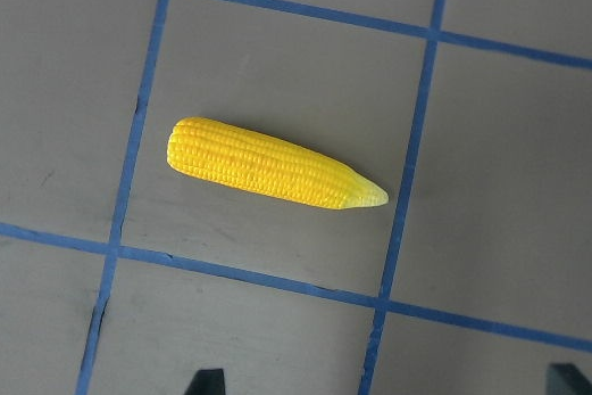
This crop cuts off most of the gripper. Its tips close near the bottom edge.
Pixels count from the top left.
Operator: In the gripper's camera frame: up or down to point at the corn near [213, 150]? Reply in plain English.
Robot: Up from the camera's view.
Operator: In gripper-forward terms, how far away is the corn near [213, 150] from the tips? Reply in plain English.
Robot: Close to 25.8 cm.
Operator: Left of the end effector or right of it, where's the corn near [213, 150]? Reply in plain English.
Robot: My answer: left.
